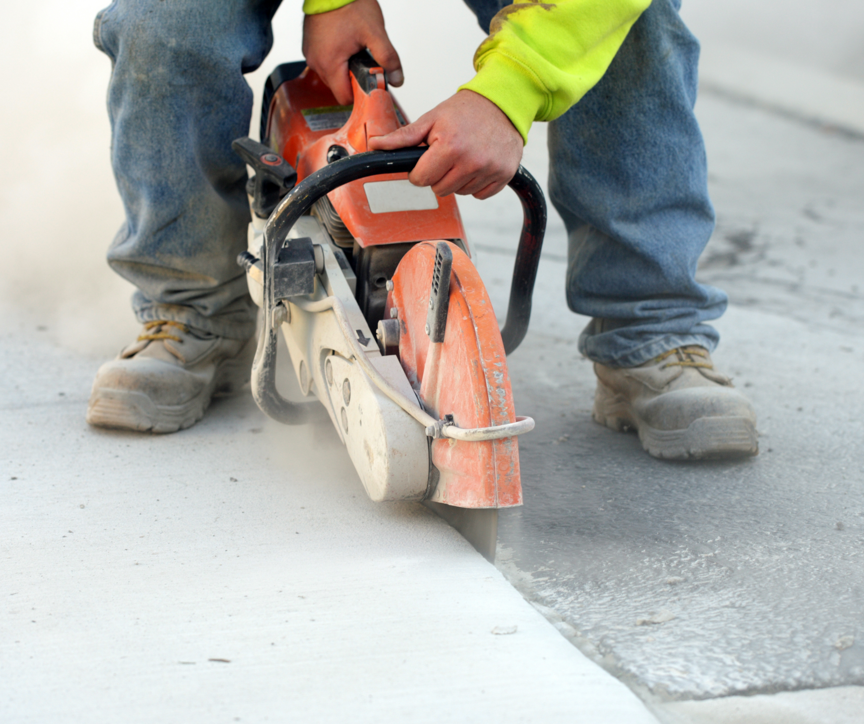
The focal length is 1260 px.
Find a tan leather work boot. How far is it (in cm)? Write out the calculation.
Pixel: (167, 378)
Edges: (87, 409), (253, 347)
Size in the image = √((253 − 87)² + (409 − 347)²) = 177 px
Actual size ≈ 22.0 cm
Distance = focal length × actual size ÷ size in the image = 1260 × 22.0 ÷ 177 = 156.6 cm
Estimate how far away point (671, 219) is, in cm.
154.5
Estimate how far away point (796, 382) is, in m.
1.765
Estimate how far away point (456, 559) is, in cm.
121.4
